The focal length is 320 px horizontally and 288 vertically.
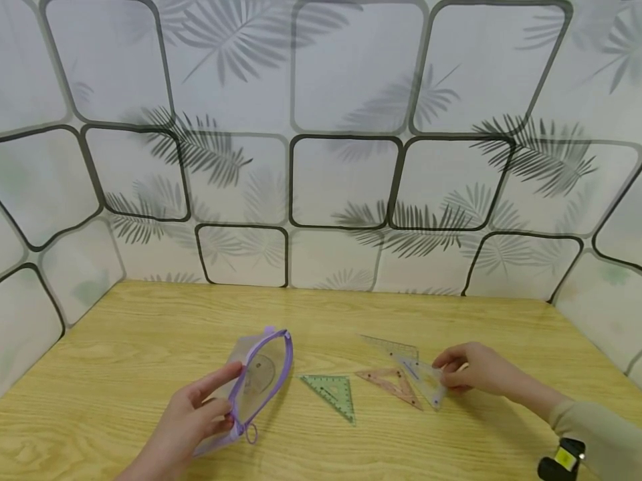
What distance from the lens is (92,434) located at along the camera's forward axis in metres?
0.409

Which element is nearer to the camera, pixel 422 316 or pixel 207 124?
pixel 207 124

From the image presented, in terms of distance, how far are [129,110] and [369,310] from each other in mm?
616

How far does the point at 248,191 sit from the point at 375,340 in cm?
39.1

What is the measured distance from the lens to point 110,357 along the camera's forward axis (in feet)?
1.721

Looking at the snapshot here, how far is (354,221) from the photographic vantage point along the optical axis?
63.8 cm

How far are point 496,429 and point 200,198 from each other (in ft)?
2.044

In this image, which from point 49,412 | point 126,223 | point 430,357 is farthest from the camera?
point 126,223

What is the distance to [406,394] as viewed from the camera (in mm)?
514

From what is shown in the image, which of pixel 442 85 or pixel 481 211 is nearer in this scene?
pixel 442 85

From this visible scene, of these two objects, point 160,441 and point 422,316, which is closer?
point 160,441

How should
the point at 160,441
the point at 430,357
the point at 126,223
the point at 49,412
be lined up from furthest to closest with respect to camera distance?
the point at 126,223, the point at 430,357, the point at 49,412, the point at 160,441

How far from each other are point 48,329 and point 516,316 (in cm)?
89.5

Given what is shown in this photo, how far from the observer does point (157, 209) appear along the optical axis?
0.609m

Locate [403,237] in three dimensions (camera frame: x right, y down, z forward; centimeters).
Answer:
(16.6, -0.8, 66.8)

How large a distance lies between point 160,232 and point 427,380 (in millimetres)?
581

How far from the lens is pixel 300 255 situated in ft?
2.221

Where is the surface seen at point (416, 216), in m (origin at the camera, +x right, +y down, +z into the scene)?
(0.183, -0.052, 0.643)

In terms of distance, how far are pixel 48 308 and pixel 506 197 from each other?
0.846 metres

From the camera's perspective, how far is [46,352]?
51.8 cm

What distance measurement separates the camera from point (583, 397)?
0.534 metres

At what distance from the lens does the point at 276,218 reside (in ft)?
2.051

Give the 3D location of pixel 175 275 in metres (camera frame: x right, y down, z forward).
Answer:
(-0.339, 0.091, 0.717)
